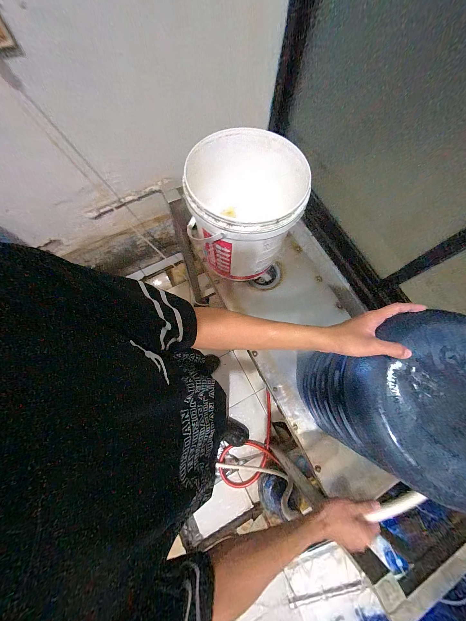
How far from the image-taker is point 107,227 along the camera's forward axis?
3.558 feet

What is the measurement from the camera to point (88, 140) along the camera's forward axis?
0.731 m

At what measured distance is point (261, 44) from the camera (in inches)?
20.81

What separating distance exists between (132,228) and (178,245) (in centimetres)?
31.5

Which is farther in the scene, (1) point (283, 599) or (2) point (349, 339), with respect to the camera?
(1) point (283, 599)

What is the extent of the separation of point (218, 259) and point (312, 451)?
30.01 inches

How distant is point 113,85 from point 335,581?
1.457m

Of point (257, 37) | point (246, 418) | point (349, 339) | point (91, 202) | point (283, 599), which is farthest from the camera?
point (246, 418)

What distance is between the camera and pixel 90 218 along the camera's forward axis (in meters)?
1.003

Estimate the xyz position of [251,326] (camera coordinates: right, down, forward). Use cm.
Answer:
(3.0, 2.6, 36.0)

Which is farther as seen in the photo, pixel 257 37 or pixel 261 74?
pixel 261 74

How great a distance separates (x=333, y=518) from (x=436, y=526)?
251 millimetres

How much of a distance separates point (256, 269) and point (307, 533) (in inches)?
24.14

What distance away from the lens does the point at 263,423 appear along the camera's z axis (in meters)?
1.269

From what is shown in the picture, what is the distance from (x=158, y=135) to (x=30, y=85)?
1.091 ft

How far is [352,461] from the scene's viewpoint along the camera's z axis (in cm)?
70.9

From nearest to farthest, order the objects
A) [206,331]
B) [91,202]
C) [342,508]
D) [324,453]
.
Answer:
[206,331] < [342,508] < [324,453] < [91,202]

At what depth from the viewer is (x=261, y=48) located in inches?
21.17

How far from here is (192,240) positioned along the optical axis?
2.479 ft

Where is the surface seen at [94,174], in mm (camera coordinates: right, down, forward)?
(-540, -532, 840)

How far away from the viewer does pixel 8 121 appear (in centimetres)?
62.1

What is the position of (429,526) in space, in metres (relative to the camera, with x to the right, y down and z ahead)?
(0.411, 0.452, 0.450)

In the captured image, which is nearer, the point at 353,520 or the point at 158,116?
the point at 353,520
